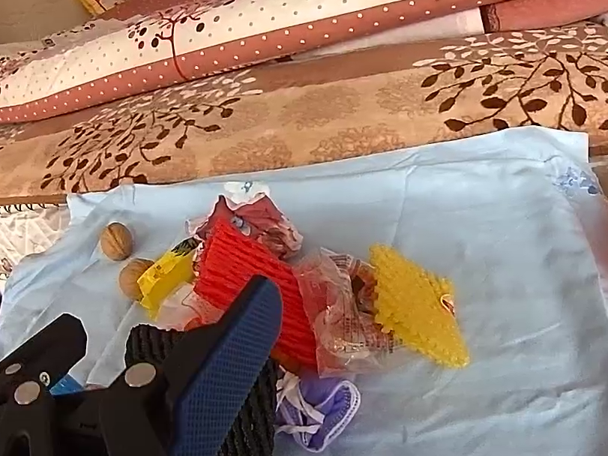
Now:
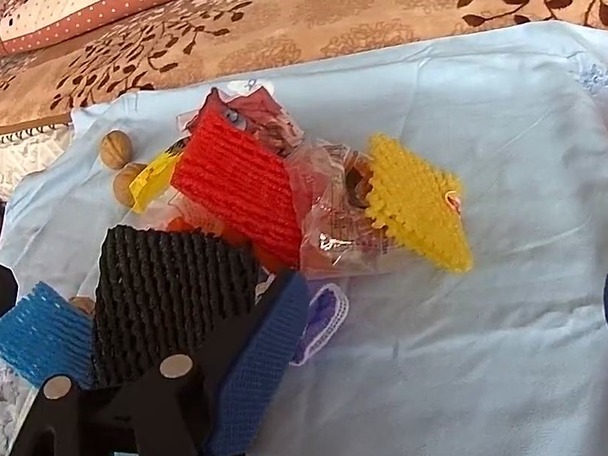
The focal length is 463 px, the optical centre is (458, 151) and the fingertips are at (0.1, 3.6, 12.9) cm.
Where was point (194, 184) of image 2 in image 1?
[219, 293]
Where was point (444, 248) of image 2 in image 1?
[445, 347]
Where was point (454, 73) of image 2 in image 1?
[440, 180]
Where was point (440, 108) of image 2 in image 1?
[429, 214]
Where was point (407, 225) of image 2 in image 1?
[413, 329]
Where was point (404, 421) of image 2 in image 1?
out of view
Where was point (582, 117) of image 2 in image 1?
[561, 219]
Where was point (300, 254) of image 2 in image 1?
[315, 356]
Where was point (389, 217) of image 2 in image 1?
[396, 323]
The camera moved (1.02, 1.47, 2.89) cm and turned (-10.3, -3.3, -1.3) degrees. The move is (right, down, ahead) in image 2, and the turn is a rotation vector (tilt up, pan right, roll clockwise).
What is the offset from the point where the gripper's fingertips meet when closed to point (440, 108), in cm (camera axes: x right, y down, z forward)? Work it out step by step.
Same point in image 1: (429, 214)
Lens distortion: small
With the camera's turn undone = (429, 214) rotated by (10.3, 3.3, 1.3) degrees = (455, 130)
Parallax in y = 130 − 108 = 22 px
Pixels from centre = 130 − 151 = -21 px
Depth = (focal length × move down − pixels from centre × move ahead) ÷ parallax = (463 × 1.47 − (-21) × 2.89) ÷ 22 = (680.61 − (-60.69)) ÷ 22 = 741.3 ÷ 22 = 33.7 cm
Right of the camera = (x − centre x) × depth ÷ focal length = (440 − 458) × 33.7 ÷ 463 = -1.3 cm
Down from the camera = (y − centre y) × depth ÷ focal length = (108 − 151) × 33.7 ÷ 463 = -3.1 cm
Offset = (right, down, depth) − fingertips = (-1.3, -3.1, 33.7) − (0.1, 3.6, 12.9) = (-1.4, -6.7, 20.8) cm
Between the fingers? no
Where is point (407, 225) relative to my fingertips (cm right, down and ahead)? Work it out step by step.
Same point in image 1: (413, 329)
Lens distortion: too large to triangulate
Depth by eye ≈ 19.4 cm
Right of the camera = (x − centre x) × depth ÷ focal length = (407 − 458) × 19.4 ÷ 463 = -2.1 cm
Down from the camera = (y − centre y) × depth ÷ focal length = (225 − 151) × 19.4 ÷ 463 = 3.1 cm
Offset = (right, down, depth) − fingertips = (-2.1, 3.1, 19.4) − (0.1, 3.6, 12.9) = (-2.2, -0.5, 6.5) cm
Between the fingers? no
